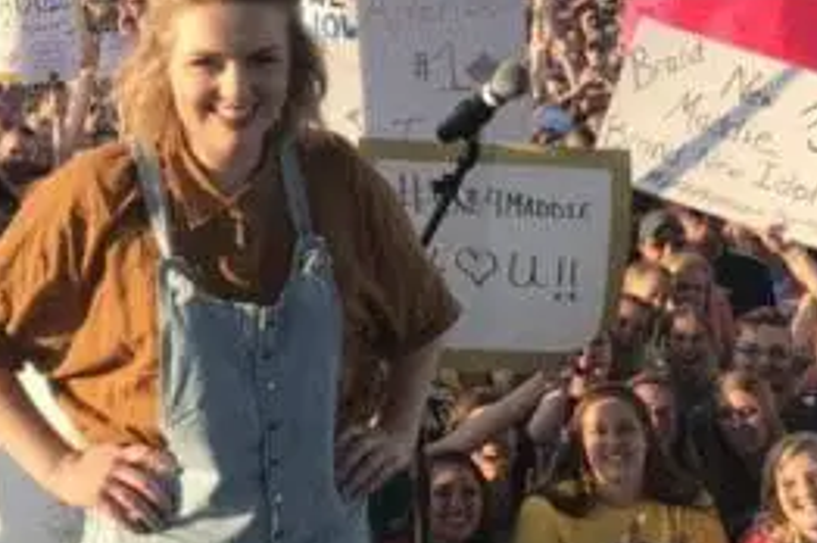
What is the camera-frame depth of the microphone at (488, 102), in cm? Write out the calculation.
Opposite edges: (444, 143), (526, 63)
Physical size across the line of sight ~ 17.0 cm
Apparent size = sqrt((526 - 444)**2 + (143 - 63)**2) = 115 px
Focal length ~ 2020 px
Distance from the camera = focal length * physical size / apparent size = 2020 * 17.0 / 115 = 298.6 cm
